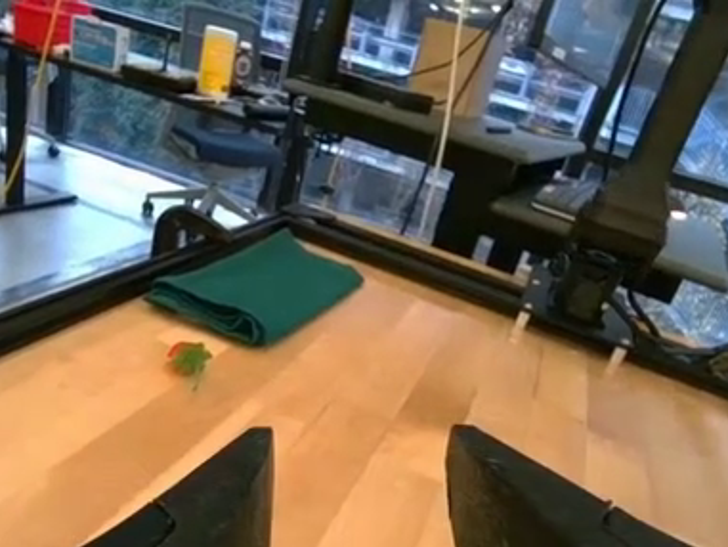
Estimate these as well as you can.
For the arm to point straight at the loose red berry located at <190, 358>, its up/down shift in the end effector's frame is 10 centimeters down.
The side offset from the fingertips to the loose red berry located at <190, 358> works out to 9 centimeters to the left.
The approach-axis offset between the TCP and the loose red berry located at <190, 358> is 31 centimeters.
